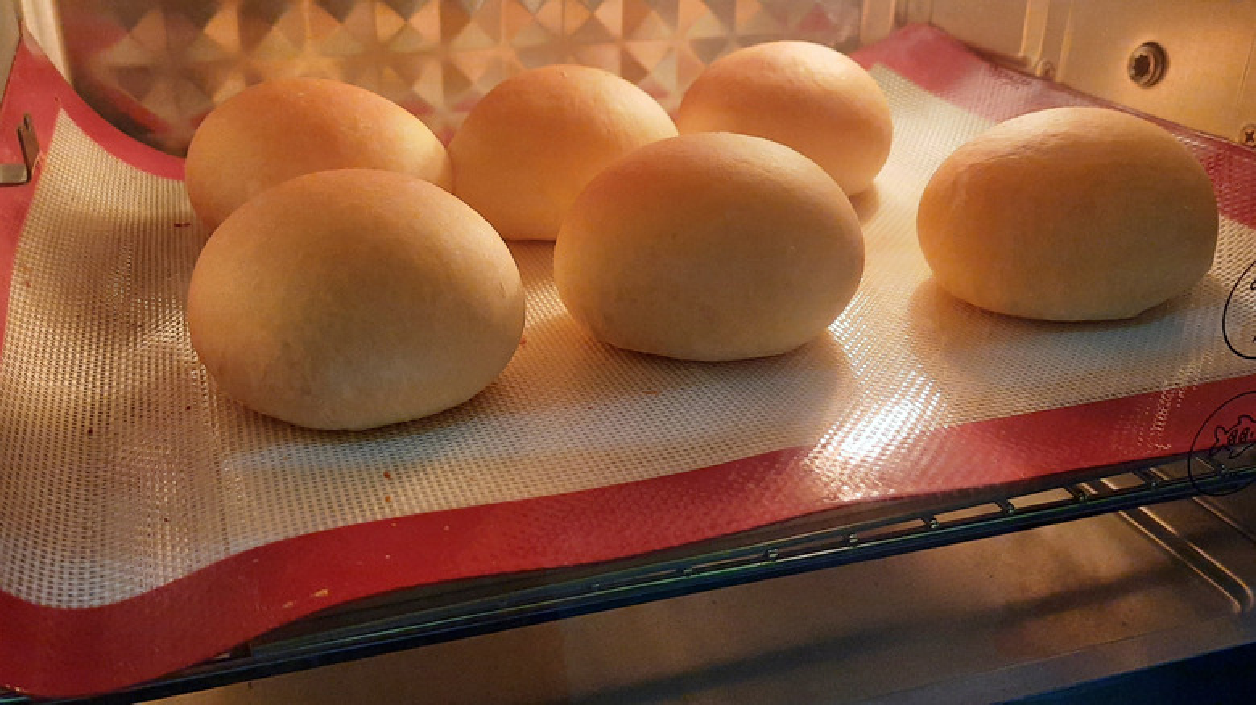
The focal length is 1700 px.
Q: Would a 5 centimetres slot accommodate the baked bun located at (355, 301) widthwise? True or false?
A: False.
